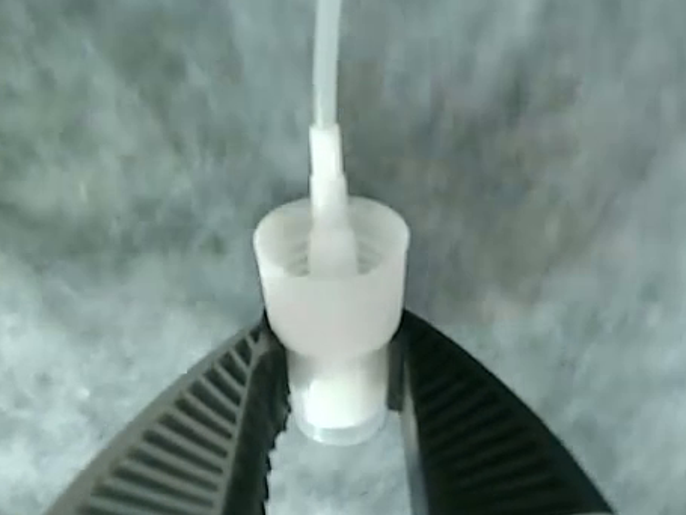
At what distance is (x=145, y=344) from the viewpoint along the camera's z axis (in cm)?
14.4

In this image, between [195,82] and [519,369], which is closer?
[195,82]

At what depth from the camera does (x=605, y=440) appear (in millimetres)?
167

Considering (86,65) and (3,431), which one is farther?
(3,431)

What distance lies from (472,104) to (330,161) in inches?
1.09

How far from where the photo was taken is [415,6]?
0.11m

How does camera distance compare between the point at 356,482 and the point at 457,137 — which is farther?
the point at 356,482

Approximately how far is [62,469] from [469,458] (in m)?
0.11

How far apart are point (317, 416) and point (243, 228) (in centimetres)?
3.8

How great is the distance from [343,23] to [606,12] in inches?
1.71

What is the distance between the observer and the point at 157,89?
4.56 inches

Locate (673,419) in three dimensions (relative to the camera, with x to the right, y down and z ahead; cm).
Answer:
(8.2, 4.0, 16.6)

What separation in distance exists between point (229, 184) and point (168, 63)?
0.02m

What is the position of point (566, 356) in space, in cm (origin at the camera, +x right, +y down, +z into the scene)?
(5.0, 2.2, 15.0)

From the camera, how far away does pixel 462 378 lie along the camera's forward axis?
108 mm

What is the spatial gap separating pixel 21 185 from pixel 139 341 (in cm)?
3.8

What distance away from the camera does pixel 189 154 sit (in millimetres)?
122

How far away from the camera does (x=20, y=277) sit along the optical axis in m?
0.14

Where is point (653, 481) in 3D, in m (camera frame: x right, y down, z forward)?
(0.083, 0.060, 0.179)

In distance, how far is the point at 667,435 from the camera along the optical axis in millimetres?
169

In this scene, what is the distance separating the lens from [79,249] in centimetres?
13.2
